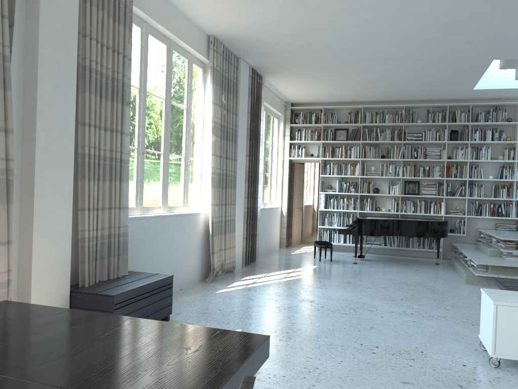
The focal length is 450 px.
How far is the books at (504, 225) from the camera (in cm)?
884.8
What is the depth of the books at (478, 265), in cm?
665.4
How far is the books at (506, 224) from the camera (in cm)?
884.8
